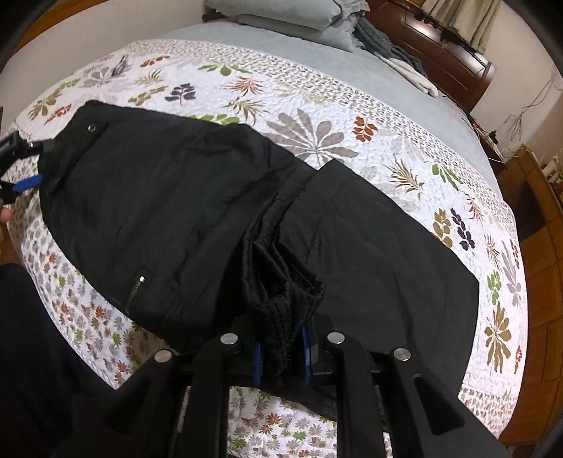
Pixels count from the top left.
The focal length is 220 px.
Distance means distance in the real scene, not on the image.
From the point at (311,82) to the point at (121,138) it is 50cm.
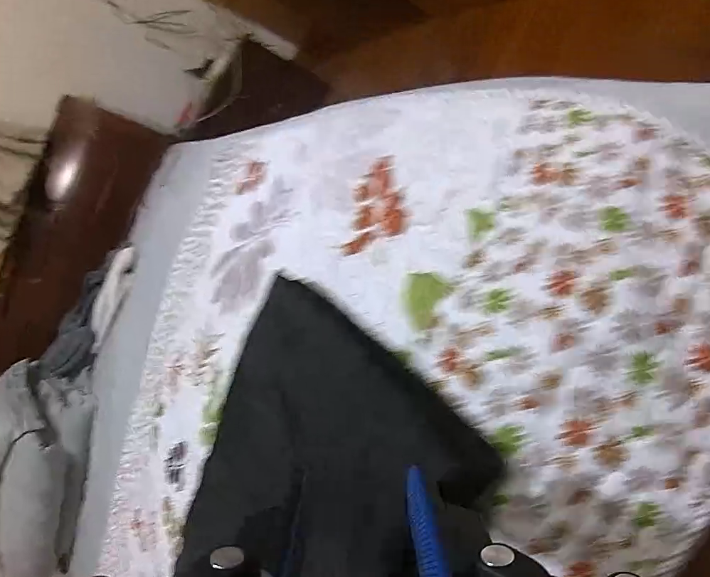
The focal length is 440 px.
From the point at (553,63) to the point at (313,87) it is 117cm.
